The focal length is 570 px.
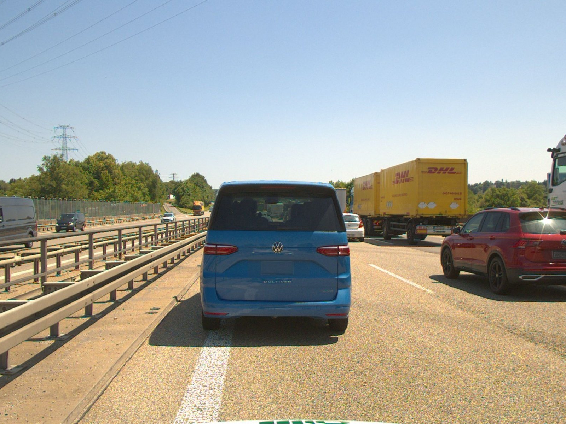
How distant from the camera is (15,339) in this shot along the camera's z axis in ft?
14.3

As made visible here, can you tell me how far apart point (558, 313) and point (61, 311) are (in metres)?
7.36

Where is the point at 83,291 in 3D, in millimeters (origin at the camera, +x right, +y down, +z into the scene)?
(-2105, 798, 6008)

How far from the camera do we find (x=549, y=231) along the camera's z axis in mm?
10428

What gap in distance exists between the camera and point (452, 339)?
706 cm

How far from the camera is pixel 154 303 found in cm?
891

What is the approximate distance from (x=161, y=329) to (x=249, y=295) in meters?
1.47

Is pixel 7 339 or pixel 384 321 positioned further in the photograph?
pixel 384 321

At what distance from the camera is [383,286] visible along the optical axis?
39.1 ft

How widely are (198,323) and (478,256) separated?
22.3ft

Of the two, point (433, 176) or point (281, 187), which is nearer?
point (281, 187)

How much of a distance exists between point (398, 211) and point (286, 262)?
81.5 ft

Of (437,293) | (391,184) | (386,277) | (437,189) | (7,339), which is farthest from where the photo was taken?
(391,184)

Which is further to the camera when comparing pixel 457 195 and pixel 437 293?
pixel 457 195

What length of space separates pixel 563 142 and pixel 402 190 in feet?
50.5

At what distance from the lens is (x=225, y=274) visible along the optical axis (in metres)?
6.67

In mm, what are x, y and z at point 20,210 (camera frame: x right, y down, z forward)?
(-13238, -75, 28568)

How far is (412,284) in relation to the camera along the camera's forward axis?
12.3m

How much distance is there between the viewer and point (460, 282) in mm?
12855

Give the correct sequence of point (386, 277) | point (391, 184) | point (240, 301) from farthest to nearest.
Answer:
point (391, 184) → point (386, 277) → point (240, 301)

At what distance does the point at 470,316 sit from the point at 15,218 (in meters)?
24.6

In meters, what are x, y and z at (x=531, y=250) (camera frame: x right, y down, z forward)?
(4.51, 0.66, 10.45)

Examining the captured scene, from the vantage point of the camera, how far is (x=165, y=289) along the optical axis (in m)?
10.5
